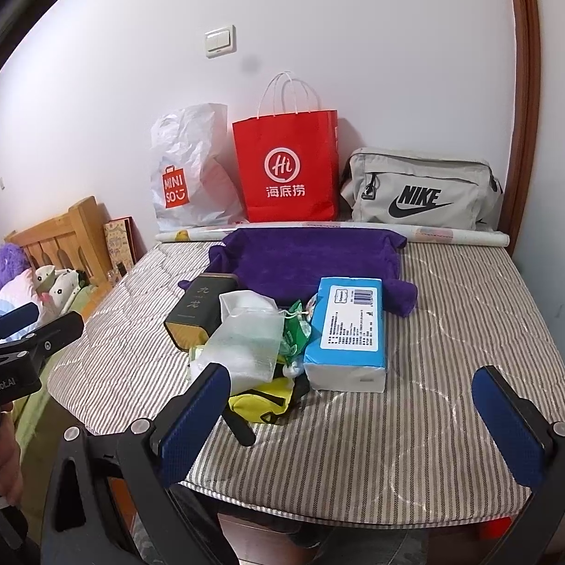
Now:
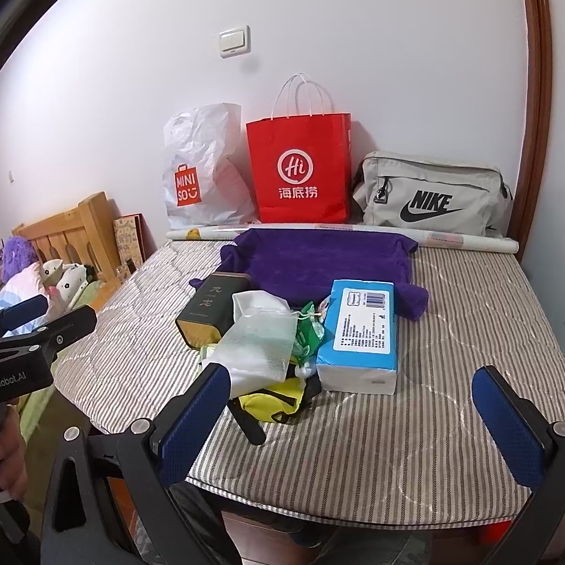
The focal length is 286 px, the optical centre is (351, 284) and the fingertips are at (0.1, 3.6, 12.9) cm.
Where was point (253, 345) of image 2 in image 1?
[240, 346]
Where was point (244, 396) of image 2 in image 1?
[232, 397]
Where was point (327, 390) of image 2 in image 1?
[316, 389]
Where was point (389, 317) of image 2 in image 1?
[377, 313]
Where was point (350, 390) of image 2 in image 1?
[339, 389]
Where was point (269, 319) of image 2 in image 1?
[256, 318]
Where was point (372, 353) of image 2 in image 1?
[360, 351]
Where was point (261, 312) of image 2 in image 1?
[248, 312]
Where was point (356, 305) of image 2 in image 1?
[343, 302]
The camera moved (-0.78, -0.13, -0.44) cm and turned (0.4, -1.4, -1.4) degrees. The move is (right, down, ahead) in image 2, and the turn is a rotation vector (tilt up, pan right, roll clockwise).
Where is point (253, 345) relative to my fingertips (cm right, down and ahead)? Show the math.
Same point in image 1: (240, 346)
Lens distortion: small
Corrected for the turn = (240, 346) rotated by (-0.4, 1.4, 1.4) degrees = (246, 345)
Disparity in x = 246 - 253 = -7 px, too small to triangulate
Depth by eye ≈ 30.9 cm
Right of the camera ≈ -11.3 cm
Down from the camera ≈ 7.0 cm
From the fingertips = (right, down, depth) - fingertips = (-11.3, 7.0, 30.9) - (0.1, 3.6, 12.9) = (-11.4, 3.4, 18.0) cm
If I closed now, would that point be between the fingertips? no
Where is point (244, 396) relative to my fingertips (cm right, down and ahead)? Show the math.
Same point in image 1: (232, 397)
Lens distortion: too large to triangulate
Depth by eye ≈ 29.5 cm
Right of the camera ≈ -12.5 cm
Down from the camera ≈ 12.9 cm
From the fingertips = (right, down, depth) - fingertips = (-12.5, 12.9, 29.5) - (0.1, 3.6, 12.9) = (-12.6, 9.3, 16.6) cm
If I closed now, would that point be between the fingertips? no
